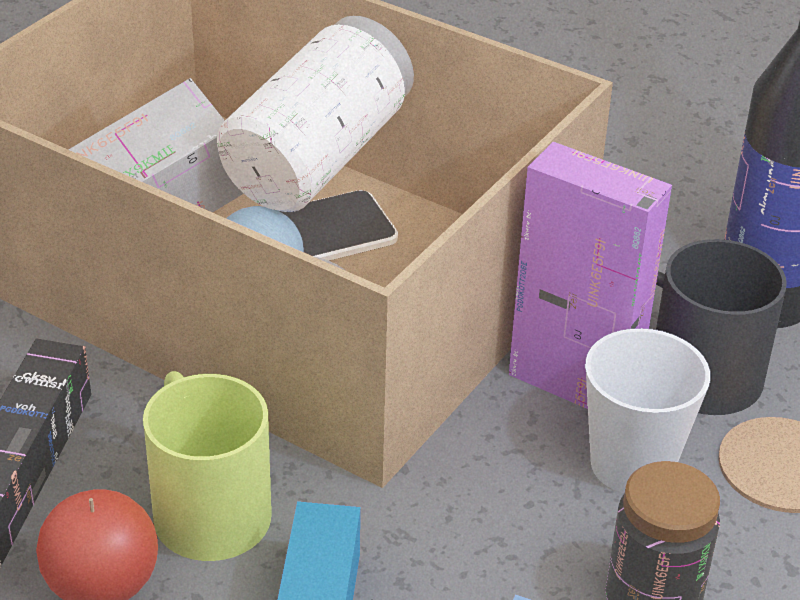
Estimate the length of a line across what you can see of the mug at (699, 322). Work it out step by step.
True size ≈ 8.2 cm
Edges: (658, 314), (773, 339)
Apparent size = √((773 - 658)² + (339 - 314)²) = 118 px
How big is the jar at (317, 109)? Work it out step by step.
True size ≈ 16.2 cm
Edges: (239, 188), (393, 35)
Apparent size = √((393 - 239)² + (188 - 35)²) = 217 px
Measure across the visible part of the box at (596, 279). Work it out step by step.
True size ≈ 9.4 cm
Edges: (519, 267), (654, 288)
Apparent size = √((654 - 519)² + (288 - 267)²) = 137 px
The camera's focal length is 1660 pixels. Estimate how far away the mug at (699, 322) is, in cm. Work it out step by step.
Distance from the camera = focal length × true size / apparent size = 1660 × 8.2 / 118 = 115.4 cm
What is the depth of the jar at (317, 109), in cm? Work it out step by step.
Distance from the camera = focal length × true size / apparent size = 1660 × 16.2 / 217 = 123.9 cm
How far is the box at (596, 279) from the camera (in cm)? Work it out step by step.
Distance from the camera = focal length × true size / apparent size = 1660 × 9.4 / 137 = 113.9 cm
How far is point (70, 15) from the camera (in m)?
1.283
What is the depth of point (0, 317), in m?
1.256
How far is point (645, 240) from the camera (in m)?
1.082
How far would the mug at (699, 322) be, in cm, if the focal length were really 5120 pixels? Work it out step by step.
Distance from the camera = focal length × true size / apparent size = 5120 × 8.2 / 118 = 355.8 cm
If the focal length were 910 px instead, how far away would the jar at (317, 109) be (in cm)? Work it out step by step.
Distance from the camera = focal length × true size / apparent size = 910 × 16.2 / 217 = 67.9 cm
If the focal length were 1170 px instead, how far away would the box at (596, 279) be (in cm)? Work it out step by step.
Distance from the camera = focal length × true size / apparent size = 1170 × 9.4 / 137 = 80.3 cm
